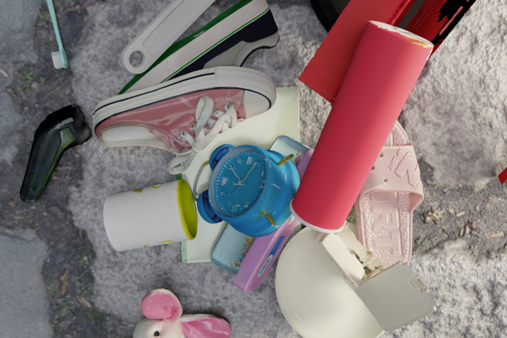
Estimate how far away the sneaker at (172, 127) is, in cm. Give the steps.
Edge pixels: (99, 142), (276, 87)
Real size across the line of sight ≈ 23.4 cm
Size in pixels = √((276 - 99)² + (142 - 87)²) = 185 px
Focal length ≈ 470 px
Depth = focal length × real size / size in pixels = 470 × 23.4 / 185 = 59.4 cm
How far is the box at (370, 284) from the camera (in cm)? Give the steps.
Edge pixels: (343, 227), (415, 321)
Real size across the line of sight ≈ 14.5 cm
Size in pixels = √((415 - 343)² + (321 - 227)²) = 118 px
Depth = focal length × real size / size in pixels = 470 × 14.5 / 118 = 57.8 cm
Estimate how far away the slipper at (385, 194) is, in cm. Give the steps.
Edge pixels: (405, 130), (377, 259)
Real size across the line of sight ≈ 18.4 cm
Size in pixels = √((405 - 377)² + (259 - 130)²) = 132 px
Depth = focal length × real size / size in pixels = 470 × 18.4 / 132 = 65.5 cm
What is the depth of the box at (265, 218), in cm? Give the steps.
Edge pixels: (260, 147), (242, 291)
Real size across the line of sight ≈ 20.2 cm
Size in pixels = √((260 - 242)² + (291 - 147)²) = 145 px
Depth = focal length × real size / size in pixels = 470 × 20.2 / 145 = 65.5 cm
